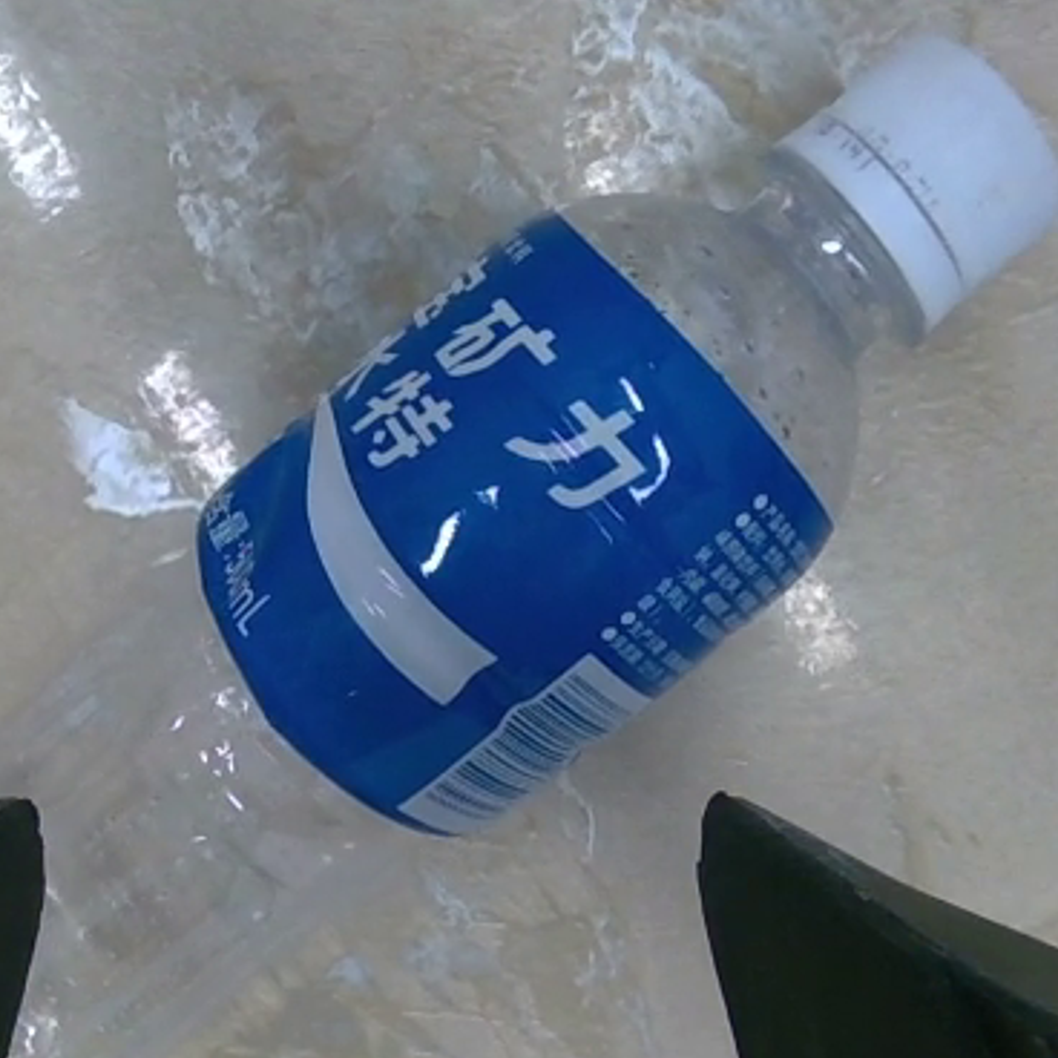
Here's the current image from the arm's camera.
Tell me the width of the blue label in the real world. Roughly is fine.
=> 0.07m
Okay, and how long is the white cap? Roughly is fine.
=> 0.03m
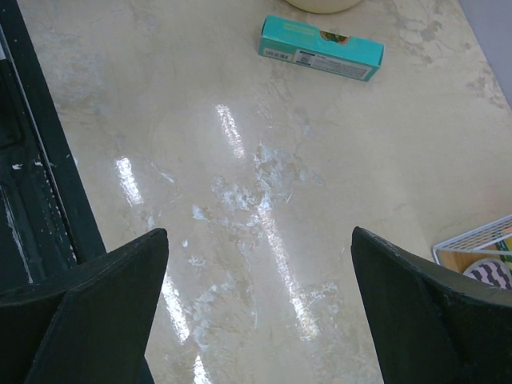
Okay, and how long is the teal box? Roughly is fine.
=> 0.18m
